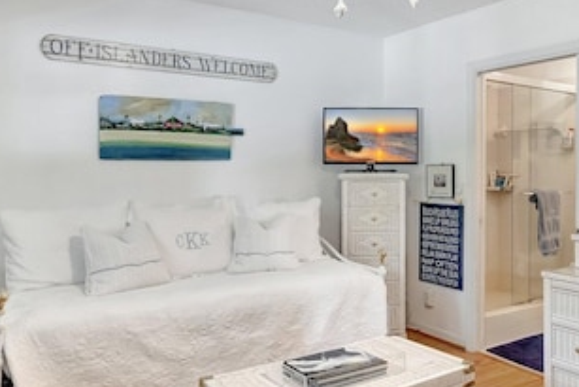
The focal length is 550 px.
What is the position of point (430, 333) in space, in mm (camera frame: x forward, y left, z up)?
(4098, -1081, -1055)

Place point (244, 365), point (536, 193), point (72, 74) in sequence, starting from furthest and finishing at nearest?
point (536, 193)
point (72, 74)
point (244, 365)

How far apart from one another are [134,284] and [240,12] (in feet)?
6.71

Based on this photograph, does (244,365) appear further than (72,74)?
No

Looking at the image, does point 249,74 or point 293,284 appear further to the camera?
point 249,74

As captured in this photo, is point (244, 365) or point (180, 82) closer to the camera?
point (244, 365)

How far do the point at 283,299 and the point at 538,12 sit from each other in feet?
7.41

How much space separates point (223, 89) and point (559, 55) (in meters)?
2.20

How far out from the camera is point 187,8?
12.4ft

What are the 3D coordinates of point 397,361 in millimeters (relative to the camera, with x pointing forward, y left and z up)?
(2091, -418, -641)

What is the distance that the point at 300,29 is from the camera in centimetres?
419

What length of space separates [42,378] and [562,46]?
10.1 feet

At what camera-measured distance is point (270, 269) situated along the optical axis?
3.33 metres

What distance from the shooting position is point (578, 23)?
2.93 m

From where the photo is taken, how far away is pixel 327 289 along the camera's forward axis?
10.1 ft

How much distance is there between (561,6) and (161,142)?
8.51ft

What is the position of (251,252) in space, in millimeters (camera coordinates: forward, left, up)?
(3367, 204, -345)

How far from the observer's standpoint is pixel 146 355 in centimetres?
265

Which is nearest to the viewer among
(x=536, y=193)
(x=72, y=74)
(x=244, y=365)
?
(x=244, y=365)

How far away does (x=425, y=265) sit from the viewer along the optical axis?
414 centimetres

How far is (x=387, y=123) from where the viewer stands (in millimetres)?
4089

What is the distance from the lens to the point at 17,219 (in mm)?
3075

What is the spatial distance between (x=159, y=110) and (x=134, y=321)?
5.09ft
